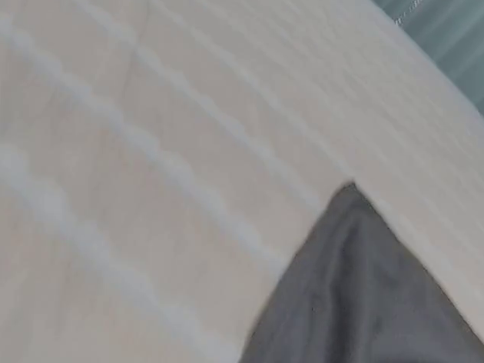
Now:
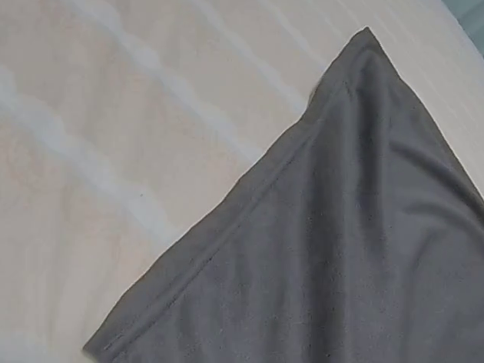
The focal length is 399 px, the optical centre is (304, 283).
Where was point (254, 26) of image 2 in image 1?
[170, 235]
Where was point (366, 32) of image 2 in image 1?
[351, 186]
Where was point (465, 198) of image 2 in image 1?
out of view
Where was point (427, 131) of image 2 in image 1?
[433, 309]
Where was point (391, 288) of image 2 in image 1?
out of view
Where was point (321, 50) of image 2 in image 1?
[279, 236]
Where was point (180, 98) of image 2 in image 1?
out of view
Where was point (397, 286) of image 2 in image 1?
out of view
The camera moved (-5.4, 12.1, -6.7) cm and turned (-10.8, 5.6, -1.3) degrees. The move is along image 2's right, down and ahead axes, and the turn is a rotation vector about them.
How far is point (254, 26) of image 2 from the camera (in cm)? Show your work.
In image 1: (170, 235)
Lens distortion: too large to triangulate
Depth by eye ≈ 25.9 cm
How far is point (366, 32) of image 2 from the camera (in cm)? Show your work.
In image 1: (351, 186)
Lens distortion: too large to triangulate
Depth by eye ≈ 36.7 cm
